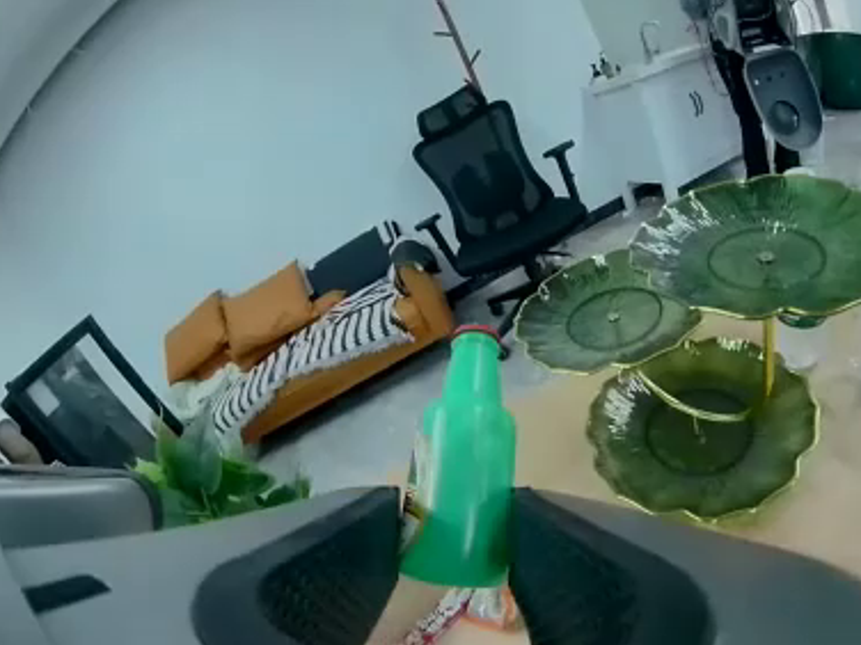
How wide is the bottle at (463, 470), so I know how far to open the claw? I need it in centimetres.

Close to 3.1 centimetres.

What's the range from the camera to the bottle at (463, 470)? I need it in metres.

Approximately 0.100 metres.

